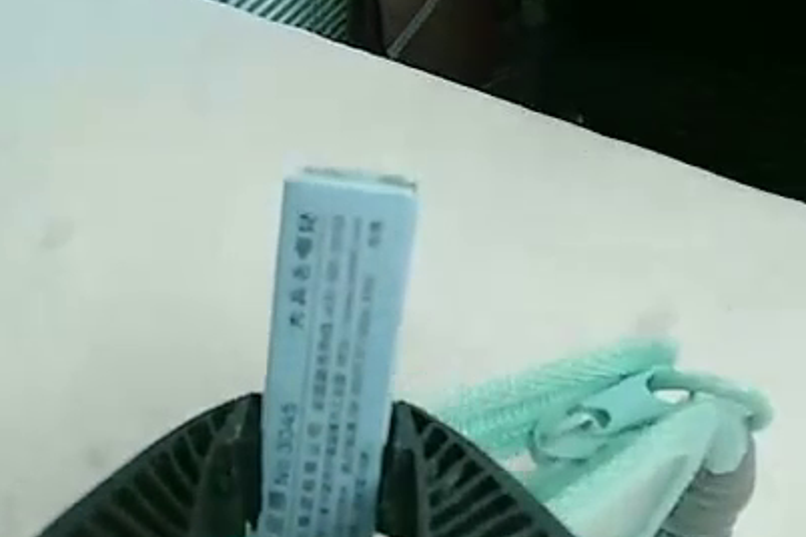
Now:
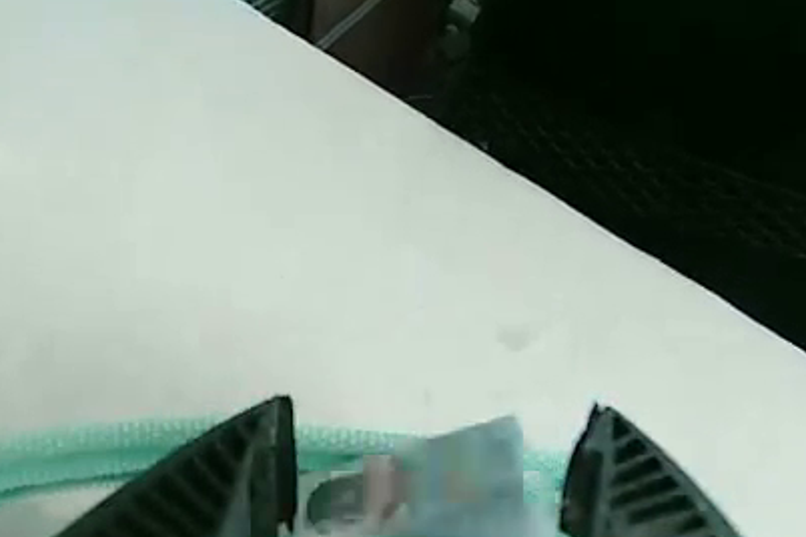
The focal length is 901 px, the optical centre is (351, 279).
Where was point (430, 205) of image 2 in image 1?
[526, 196]
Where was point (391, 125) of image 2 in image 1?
[470, 120]
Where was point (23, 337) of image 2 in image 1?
[135, 421]
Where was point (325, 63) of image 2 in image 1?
[389, 72]
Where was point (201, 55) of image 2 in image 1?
[262, 94]
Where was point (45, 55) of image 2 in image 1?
[111, 130]
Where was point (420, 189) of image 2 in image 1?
[512, 182]
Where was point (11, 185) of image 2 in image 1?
[99, 268]
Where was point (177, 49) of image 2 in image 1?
[238, 93]
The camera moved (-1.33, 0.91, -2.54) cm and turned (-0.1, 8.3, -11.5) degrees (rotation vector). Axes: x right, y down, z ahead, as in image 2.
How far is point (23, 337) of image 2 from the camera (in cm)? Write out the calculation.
Match in image 1: (135, 421)
Lens distortion: small
Corrected for the turn = (135, 421) rotated by (0.1, -8.3, 11.5) degrees = (-34, 365)
Shift in x = -34 - 23 = -57 px
Pixels from centre = -34 - 351 = -385 px
Depth = (focal length * move right - pixels from centre * move ahead) / shift = (901 * (-1.33) - (-385) * (-2.54)) / (-57) = (-1198.33 - 977.9) / (-57) = -2176.23 / (-57) = 38.2 cm
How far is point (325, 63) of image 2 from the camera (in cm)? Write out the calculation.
Match in image 1: (389, 72)
Lens distortion: small
Corrected for the turn = (389, 72) rotated by (0.1, -8.3, 11.5) degrees = (300, 69)
Shift in x = 300 - 325 = -25 px
Pixels from centre = 300 - 351 = -51 px
Depth = (focal length * move right - pixels from centre * move ahead) / shift = (901 * (-1.33) - (-51) * (-2.54)) / (-25) = (-1198.33 - 129.54) / (-25) = -1327.87 / (-25) = 53.1 cm
